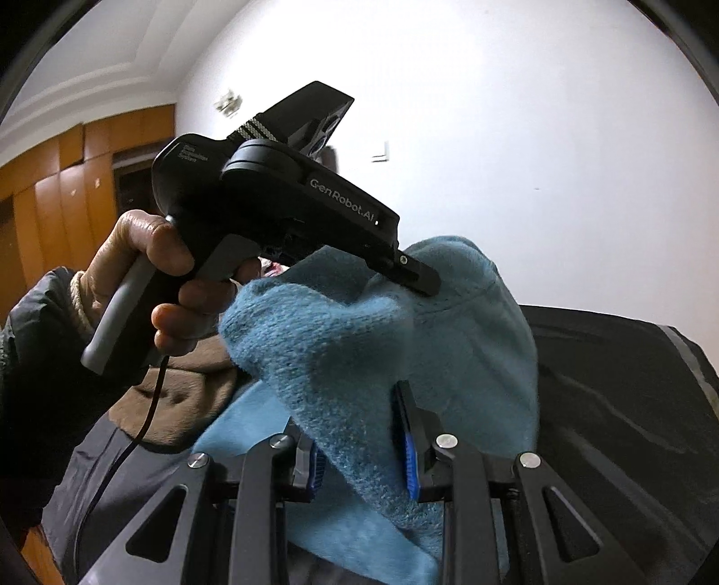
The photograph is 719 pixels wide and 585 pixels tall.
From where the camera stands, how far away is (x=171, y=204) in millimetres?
102

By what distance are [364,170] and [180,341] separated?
1198mm

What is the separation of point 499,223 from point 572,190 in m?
0.303

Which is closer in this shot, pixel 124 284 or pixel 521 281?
pixel 124 284

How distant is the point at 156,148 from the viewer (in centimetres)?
243.0

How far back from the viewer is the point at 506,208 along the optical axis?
32.04 inches

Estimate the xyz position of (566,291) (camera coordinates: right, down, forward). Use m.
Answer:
(0.710, -0.092, 0.777)

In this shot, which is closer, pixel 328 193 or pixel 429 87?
pixel 328 193

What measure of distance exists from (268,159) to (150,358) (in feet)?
0.351

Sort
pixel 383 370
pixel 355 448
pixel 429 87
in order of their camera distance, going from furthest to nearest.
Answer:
pixel 429 87
pixel 383 370
pixel 355 448

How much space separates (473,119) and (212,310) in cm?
103.7

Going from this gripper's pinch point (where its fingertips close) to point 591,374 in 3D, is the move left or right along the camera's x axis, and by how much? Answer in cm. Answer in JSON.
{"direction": "right", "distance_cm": 31.2}

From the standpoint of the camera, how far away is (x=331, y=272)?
0.142 m

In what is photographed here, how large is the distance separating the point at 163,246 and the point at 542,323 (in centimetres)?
49.7

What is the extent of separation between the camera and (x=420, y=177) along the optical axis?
96.9 centimetres

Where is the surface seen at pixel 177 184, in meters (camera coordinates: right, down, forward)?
(-0.077, -0.055, 0.087)

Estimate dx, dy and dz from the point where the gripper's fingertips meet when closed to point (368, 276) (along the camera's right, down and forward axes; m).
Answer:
(0.002, -0.059, 0.021)

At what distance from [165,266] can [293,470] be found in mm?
100

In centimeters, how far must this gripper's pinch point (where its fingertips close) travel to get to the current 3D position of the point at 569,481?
22.0

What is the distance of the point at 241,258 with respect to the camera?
13.0 centimetres

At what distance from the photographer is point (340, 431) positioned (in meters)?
0.084

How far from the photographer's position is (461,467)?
2.54 inches

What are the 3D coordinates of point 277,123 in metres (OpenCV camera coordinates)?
(-0.041, -0.094, 0.107)

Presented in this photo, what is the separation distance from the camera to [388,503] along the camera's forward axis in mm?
83

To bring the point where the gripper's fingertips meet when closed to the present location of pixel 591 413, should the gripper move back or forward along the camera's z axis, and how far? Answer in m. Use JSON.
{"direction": "forward", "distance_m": 0.096}

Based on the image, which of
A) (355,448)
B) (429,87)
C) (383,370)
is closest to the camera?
(355,448)
